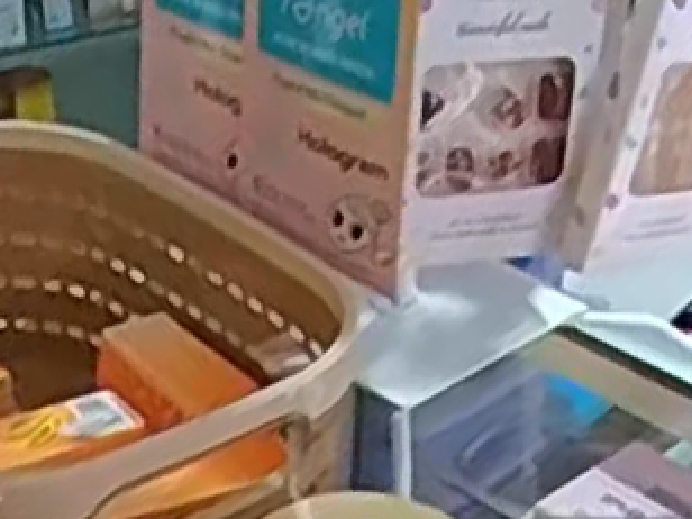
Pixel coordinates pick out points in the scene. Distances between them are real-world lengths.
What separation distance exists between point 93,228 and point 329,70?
0.420ft

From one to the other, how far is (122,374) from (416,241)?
0.108 metres

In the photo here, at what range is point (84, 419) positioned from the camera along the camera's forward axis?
0.463 metres

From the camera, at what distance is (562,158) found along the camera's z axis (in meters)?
0.483

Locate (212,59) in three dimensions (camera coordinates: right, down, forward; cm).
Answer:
(-4.5, -6.8, 50.6)

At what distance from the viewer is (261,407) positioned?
395mm

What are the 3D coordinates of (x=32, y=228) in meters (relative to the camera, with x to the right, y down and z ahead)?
(-0.115, -0.012, 0.557)

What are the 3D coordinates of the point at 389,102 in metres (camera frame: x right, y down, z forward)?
(0.013, -0.047, 0.440)

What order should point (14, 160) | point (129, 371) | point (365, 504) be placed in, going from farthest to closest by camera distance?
point (14, 160), point (129, 371), point (365, 504)

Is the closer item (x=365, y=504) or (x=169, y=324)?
(x=365, y=504)

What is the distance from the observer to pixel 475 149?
479 millimetres

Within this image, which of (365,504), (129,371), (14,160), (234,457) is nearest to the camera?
(365,504)

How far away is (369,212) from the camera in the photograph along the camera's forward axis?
18.10 inches

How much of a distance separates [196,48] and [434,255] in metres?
0.110

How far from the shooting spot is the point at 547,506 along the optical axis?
0.599 meters

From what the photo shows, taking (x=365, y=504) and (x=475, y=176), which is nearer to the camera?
(x=365, y=504)

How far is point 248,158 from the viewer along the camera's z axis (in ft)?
1.639

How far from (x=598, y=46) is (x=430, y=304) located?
143mm

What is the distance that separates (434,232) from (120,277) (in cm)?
12.8

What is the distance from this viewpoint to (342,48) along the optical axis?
1.474 ft

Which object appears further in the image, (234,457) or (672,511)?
(672,511)

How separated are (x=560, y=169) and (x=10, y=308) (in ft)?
0.725

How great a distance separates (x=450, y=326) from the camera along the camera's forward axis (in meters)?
0.561
